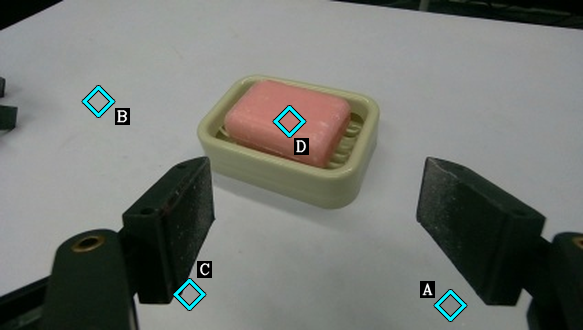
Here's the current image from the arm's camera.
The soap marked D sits 7.7 inches from the camera.
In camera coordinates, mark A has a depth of 6.3 inches.
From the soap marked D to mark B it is 9.2 inches.
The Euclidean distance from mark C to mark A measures 5.8 inches.
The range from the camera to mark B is 12.2 inches.
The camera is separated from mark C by 7.0 inches.
